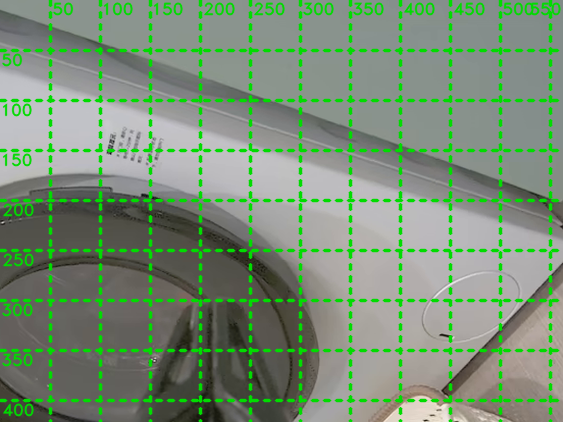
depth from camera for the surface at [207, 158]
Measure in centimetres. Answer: 44.2 cm.
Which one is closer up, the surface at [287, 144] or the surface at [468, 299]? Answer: The surface at [287, 144].
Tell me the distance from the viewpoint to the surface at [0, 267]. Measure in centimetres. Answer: 45.3 cm.
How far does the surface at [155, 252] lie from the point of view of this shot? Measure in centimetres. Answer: 45.9 cm.
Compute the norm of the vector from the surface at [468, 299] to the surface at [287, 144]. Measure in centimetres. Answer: 29.6 cm.
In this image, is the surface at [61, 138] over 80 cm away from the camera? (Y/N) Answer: N.
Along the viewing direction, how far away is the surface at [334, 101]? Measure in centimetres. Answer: 44.1 cm.
